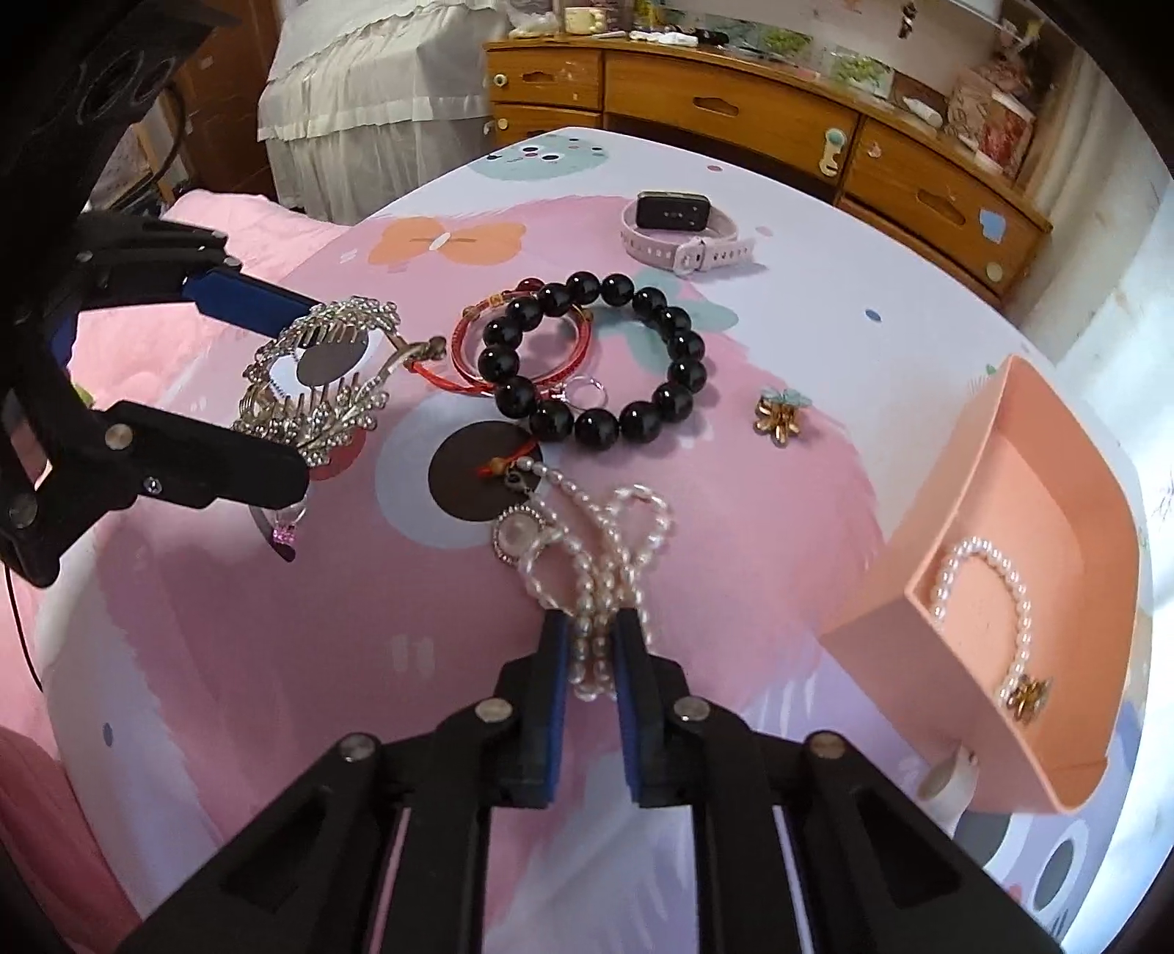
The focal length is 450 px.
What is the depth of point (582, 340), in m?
0.173
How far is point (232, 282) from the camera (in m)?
0.102
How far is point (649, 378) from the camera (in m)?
0.173
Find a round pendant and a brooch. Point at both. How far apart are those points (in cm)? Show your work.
Round pendant: pixel (519, 525), depth ≈ 14.5 cm
Brooch: pixel (776, 409), depth ≈ 15.8 cm
Difference across the image ≈ 10.3 cm
Depth difference = 15.8 − 14.5 = 1.3 cm
Straight-line distance = √(difference across the image² + depth difference²) = √(10.3² + 1.3²) = 10.4 cm
